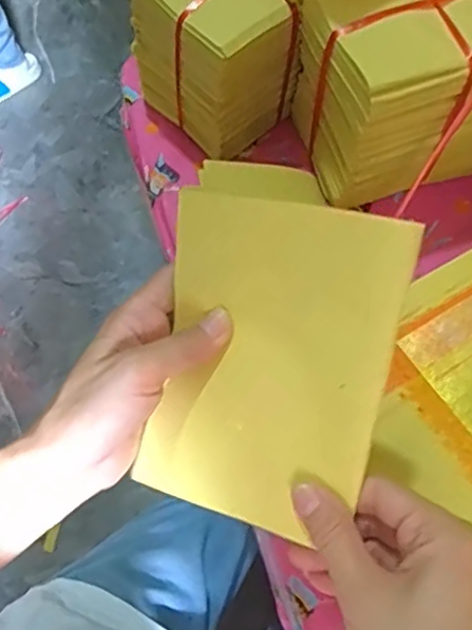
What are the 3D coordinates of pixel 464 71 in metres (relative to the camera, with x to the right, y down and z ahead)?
(0.162, -0.173, 0.451)

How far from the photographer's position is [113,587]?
0.592 meters

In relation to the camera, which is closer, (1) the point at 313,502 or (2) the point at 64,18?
(1) the point at 313,502

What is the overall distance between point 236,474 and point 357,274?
119 millimetres

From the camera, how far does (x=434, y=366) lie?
427 millimetres

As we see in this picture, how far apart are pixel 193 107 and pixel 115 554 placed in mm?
434

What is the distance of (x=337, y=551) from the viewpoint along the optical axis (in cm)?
27.8

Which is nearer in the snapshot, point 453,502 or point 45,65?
point 453,502

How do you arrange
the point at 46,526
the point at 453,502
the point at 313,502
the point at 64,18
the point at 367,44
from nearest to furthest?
the point at 313,502, the point at 46,526, the point at 453,502, the point at 367,44, the point at 64,18

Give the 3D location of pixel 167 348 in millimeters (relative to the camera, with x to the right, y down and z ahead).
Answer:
(-34, 17, 306)

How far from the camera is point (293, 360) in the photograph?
1.011 feet

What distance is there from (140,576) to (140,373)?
38.6 cm

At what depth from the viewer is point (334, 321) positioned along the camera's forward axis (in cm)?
29.7

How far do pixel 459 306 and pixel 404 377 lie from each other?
69 mm

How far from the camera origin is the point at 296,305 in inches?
12.00

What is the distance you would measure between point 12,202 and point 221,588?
3.789ft

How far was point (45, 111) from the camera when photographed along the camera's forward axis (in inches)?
62.29

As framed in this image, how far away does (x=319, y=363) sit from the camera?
301 millimetres

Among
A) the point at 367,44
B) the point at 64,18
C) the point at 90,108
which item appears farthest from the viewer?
the point at 64,18

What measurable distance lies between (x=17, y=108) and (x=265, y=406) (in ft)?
4.996

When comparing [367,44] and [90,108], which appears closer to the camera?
[367,44]

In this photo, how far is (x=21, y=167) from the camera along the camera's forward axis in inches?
61.19

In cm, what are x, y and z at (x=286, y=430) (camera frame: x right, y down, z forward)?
(2.5, 5.7, 31.0)
